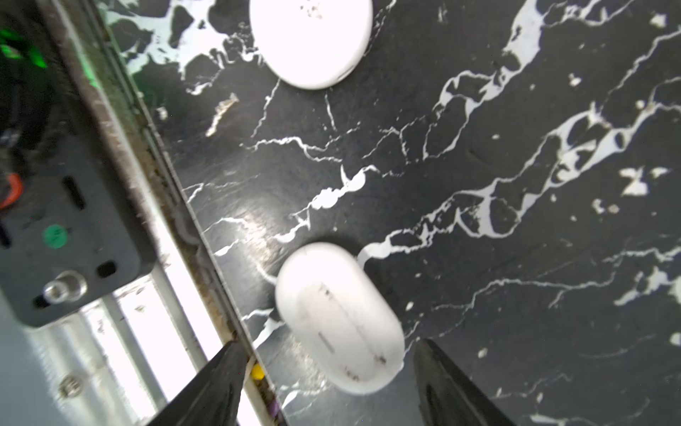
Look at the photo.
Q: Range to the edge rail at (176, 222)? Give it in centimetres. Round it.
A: I'd estimate 12 centimetres.
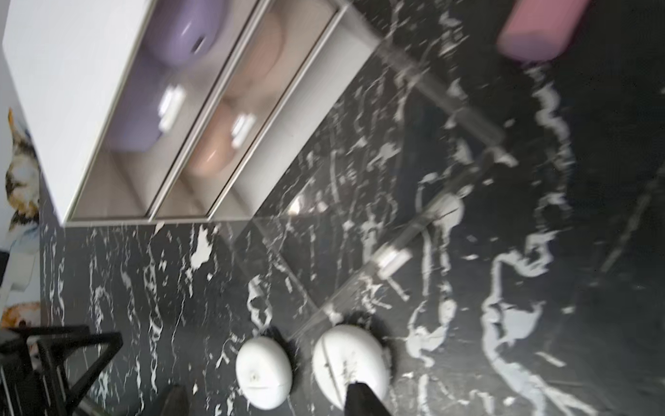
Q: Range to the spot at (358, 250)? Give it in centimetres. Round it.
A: I'd estimate 23 centimetres.
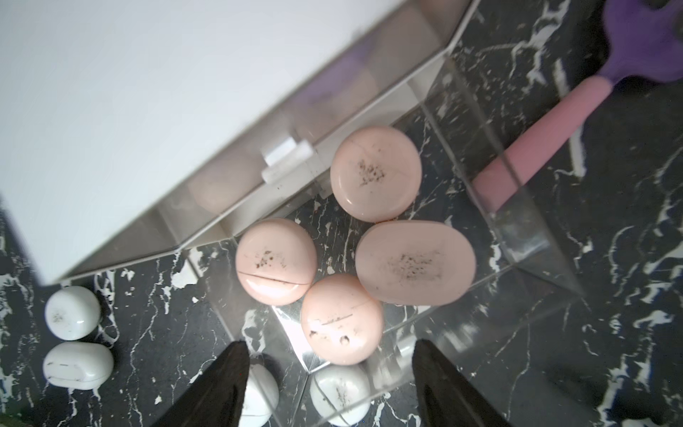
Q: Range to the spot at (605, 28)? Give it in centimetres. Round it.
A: I'd estimate 17 centimetres.
